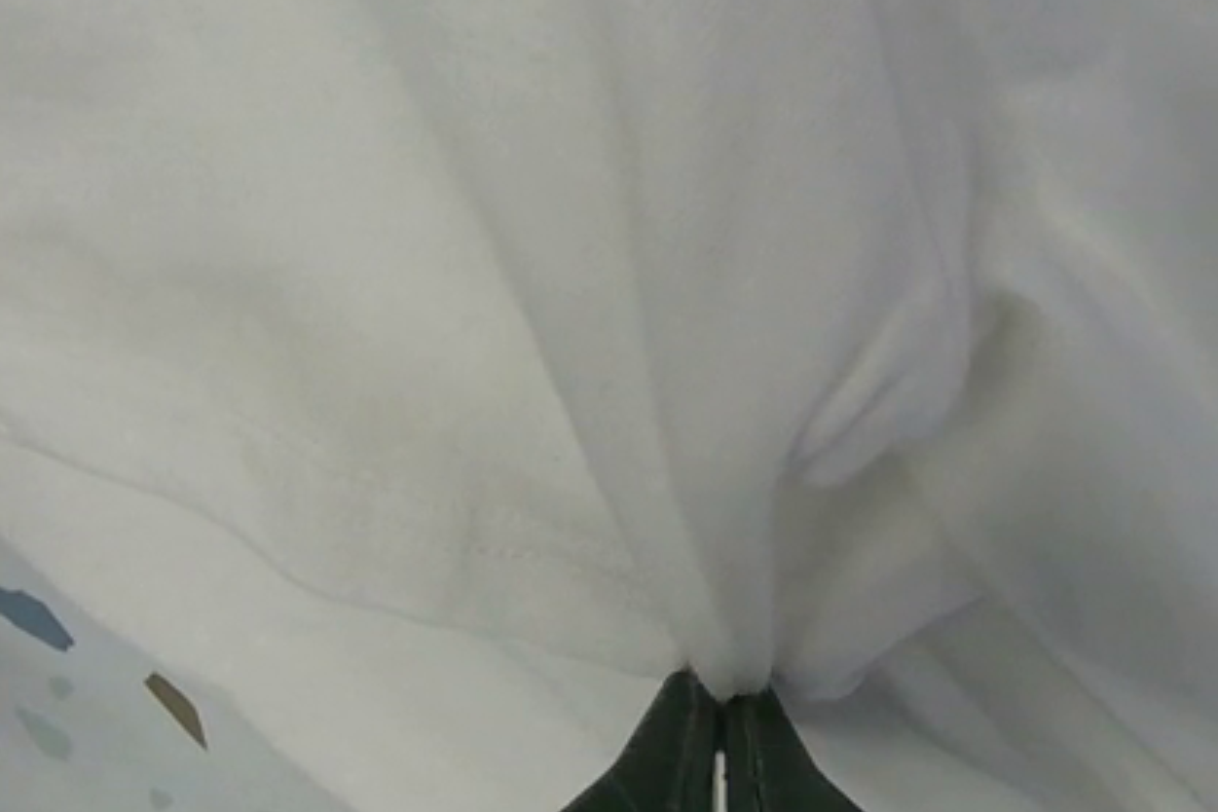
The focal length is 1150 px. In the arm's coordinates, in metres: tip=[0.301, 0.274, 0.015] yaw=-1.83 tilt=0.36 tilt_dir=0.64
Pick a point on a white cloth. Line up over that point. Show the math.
White cloth: at (1038, 287)
Spot straight below the gripper: (722, 693)
Error right in the image ≈ 0.031 m
Error up in the image ≈ 0.062 m
Image right, in the arm's axes = (cos(yaw), sin(yaw)) = (cos(-1.83), sin(-1.83)) = (-0.256, -0.967)
Image up, in the arm's axes = (-sin(yaw), cos(yaw)) = (0.967, -0.256)
Move = error right × image right + error up × image up = 0.031 × (-0.256, -0.967) + 0.062 × (0.967, -0.256) = (0.052, -0.046) m
Goal = tip + move = (0.301, 0.274) + (0.052, -0.046) = (0.353, 0.228) m
Distance to move = √(0.052² + (-0.046)²) = 0.069 m
Lined up before moving (within 0.02 m)? 0.069 ≥ 0.02, so no
